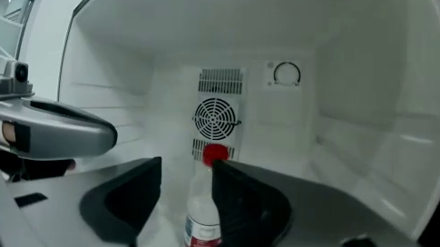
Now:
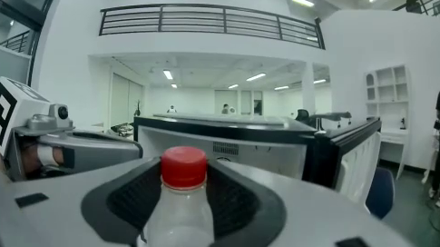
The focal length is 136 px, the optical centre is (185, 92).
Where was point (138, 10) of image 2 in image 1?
out of view
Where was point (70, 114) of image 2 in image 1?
[59, 88]
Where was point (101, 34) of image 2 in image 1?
hidden
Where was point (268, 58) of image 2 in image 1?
hidden
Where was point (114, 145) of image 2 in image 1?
moved
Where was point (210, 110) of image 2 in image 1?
hidden
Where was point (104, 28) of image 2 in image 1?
hidden
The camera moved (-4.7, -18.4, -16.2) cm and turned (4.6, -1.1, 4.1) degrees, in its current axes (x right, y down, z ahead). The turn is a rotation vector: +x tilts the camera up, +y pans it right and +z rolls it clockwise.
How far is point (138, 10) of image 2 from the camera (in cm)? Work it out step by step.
Match in image 1: out of view, so can't triangulate
Depth by eye ≈ 304.8 cm
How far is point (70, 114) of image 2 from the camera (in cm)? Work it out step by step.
Match in image 1: (59, 88)
Lens distortion: too large to triangulate
Depth by eye ≈ 231.2 cm
